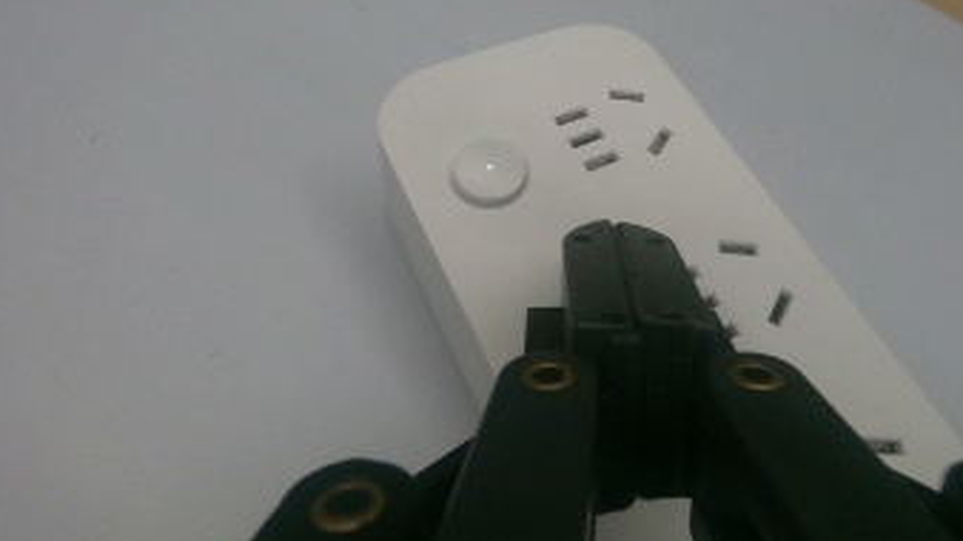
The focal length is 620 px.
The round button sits 122mm from the camera.
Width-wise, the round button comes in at 14mm.
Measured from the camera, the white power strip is 124mm away.
